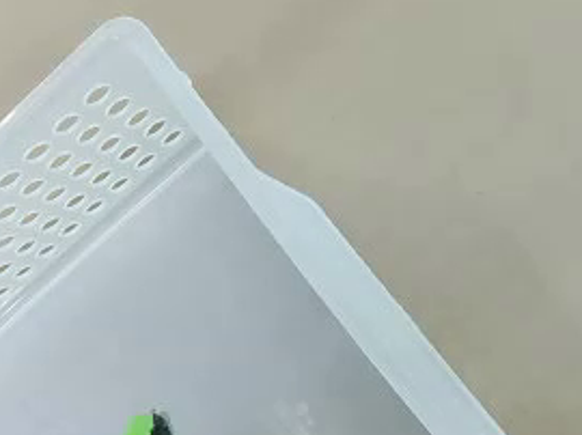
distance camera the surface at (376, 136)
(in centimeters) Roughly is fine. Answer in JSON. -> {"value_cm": 25}
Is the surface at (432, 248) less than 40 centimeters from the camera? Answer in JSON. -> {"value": true}
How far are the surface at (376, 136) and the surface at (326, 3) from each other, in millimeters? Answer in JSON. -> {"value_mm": 49}
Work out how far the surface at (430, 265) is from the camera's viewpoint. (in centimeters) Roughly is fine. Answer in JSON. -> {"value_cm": 24}
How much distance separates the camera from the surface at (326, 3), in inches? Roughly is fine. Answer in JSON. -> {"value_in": 10}
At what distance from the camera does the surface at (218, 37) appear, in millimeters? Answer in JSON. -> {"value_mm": 264}
